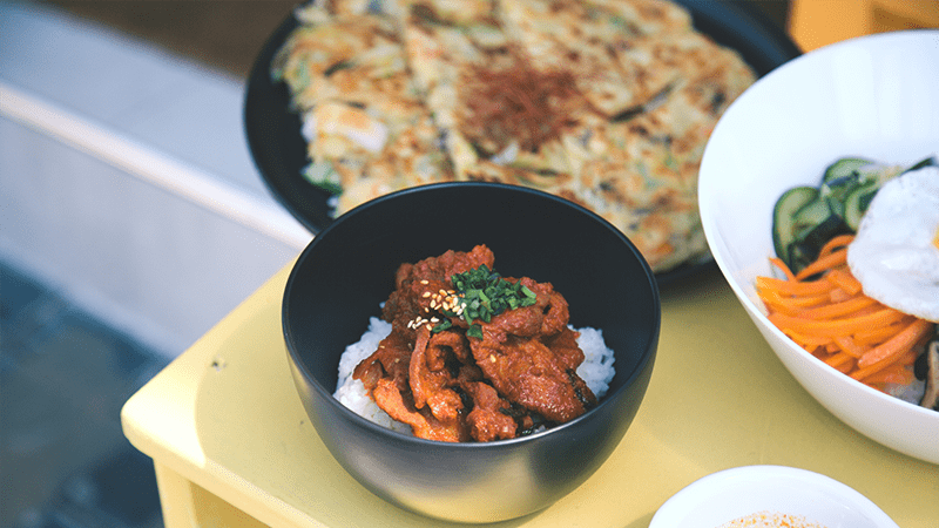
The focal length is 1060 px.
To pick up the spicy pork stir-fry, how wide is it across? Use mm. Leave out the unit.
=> 79
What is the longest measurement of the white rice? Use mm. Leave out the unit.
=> 112
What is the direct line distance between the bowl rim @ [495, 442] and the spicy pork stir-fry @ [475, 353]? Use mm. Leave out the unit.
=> 48
